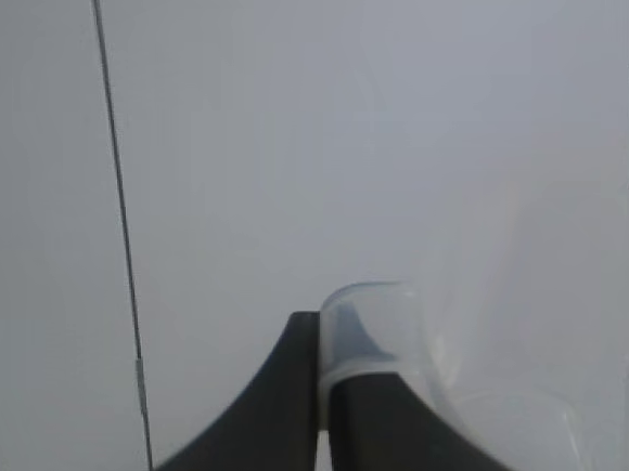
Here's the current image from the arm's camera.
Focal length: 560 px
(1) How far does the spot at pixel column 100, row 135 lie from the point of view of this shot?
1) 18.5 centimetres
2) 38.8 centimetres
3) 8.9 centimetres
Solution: 2) 38.8 centimetres
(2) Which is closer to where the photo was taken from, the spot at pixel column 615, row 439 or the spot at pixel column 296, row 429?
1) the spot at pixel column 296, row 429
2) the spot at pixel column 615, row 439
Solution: 1) the spot at pixel column 296, row 429
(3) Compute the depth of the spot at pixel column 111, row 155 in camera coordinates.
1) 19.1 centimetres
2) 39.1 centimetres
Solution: 2) 39.1 centimetres
